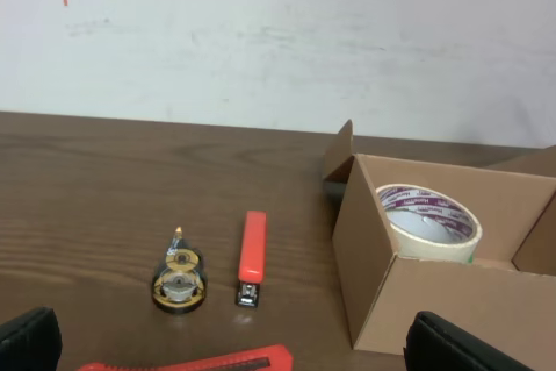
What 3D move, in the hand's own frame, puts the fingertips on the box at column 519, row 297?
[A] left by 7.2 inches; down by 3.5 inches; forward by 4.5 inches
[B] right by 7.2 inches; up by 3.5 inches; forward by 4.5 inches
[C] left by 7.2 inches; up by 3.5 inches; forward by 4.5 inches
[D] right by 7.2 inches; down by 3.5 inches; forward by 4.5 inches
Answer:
D
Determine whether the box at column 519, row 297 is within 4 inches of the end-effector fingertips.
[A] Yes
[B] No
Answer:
B
